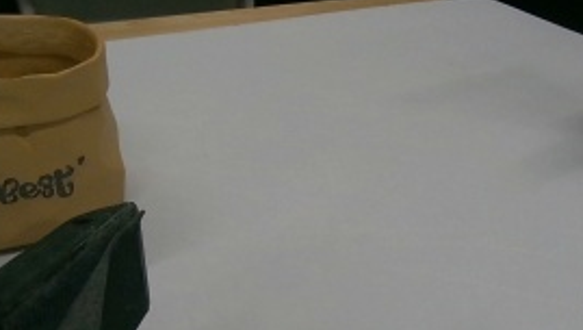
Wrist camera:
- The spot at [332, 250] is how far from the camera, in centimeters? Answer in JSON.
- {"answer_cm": 22.3}
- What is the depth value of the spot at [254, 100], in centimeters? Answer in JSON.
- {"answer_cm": 34.2}
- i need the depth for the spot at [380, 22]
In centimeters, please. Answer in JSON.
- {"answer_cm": 51.3}
